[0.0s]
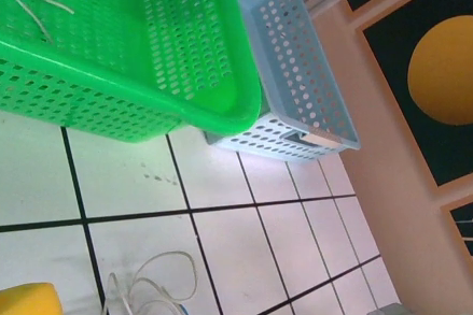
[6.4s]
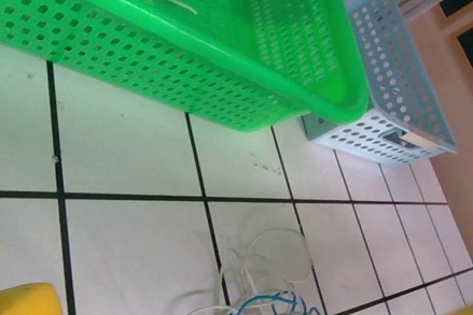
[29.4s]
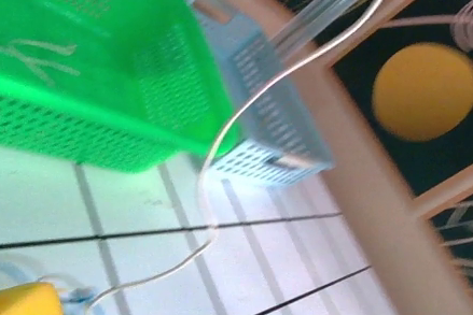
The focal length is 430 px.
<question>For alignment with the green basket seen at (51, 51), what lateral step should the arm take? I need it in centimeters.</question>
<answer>20.7 left</answer>
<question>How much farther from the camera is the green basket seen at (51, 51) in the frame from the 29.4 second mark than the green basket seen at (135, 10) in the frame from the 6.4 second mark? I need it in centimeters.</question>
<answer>22.2</answer>
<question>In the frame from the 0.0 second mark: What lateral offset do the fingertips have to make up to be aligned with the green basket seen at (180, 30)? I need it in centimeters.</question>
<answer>7.7 left</answer>
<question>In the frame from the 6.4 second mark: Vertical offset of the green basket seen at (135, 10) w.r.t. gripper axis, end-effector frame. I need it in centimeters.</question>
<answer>4.5 up</answer>
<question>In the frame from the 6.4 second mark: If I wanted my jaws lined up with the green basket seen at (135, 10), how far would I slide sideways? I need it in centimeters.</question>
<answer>5.7 left</answer>
